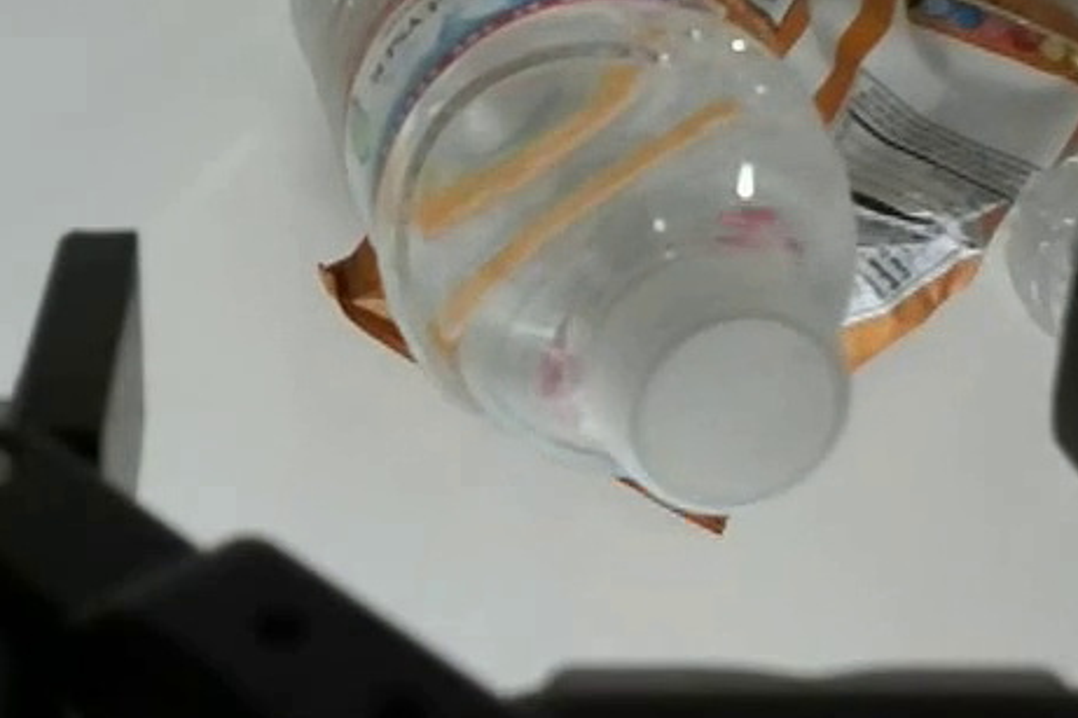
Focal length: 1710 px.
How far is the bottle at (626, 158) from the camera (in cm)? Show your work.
True size ≈ 6.0 cm
Opposite edges: (376, 244), (808, 97)
Size in the image = √((808 − 376)² + (244 − 97)²) = 456 px
Distance = focal length × true size / size in the image = 1710 × 6.0 / 456 = 22.5 cm
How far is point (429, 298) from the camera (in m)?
0.225
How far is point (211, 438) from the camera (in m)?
0.404
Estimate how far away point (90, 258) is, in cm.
14.7
